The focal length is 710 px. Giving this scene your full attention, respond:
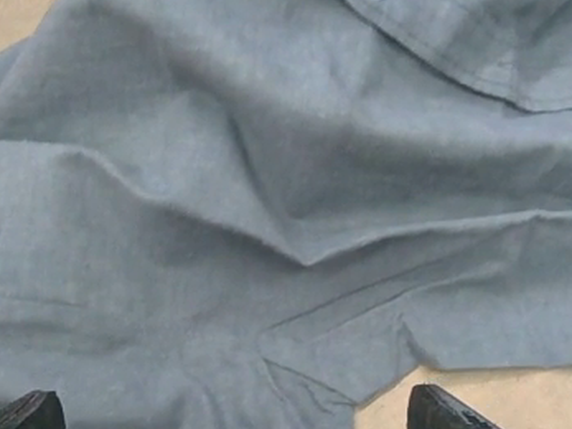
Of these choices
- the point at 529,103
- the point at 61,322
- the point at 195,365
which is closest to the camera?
the point at 61,322

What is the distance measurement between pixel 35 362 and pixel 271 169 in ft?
0.350

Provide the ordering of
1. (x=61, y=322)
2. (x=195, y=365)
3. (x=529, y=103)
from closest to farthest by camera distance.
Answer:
1. (x=61, y=322)
2. (x=195, y=365)
3. (x=529, y=103)

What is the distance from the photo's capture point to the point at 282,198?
26.8cm

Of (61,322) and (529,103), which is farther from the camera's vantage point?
(529,103)

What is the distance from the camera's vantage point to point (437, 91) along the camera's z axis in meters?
0.293

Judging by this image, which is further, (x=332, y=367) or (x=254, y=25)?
(x=332, y=367)

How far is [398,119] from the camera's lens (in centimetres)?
25.6

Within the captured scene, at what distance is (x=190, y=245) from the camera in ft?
0.855

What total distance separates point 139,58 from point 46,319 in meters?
0.096

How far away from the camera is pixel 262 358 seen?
26.9 cm

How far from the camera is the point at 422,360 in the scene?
275 mm

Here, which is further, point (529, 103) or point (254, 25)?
point (529, 103)

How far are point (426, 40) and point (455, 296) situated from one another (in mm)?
100

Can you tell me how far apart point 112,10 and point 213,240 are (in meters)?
0.085

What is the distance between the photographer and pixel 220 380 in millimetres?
262

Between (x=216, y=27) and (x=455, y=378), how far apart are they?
0.158 m

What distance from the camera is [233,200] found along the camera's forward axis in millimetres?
249

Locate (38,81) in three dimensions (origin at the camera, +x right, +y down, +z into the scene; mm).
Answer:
(-88, -46, 254)

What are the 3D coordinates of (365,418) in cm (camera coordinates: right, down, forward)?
(3.0, 7.8, 26.6)

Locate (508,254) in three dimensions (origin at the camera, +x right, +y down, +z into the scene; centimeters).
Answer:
(8.6, 1.6, 27.5)

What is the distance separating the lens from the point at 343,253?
26.2 cm

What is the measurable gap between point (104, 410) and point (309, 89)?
5.13 inches
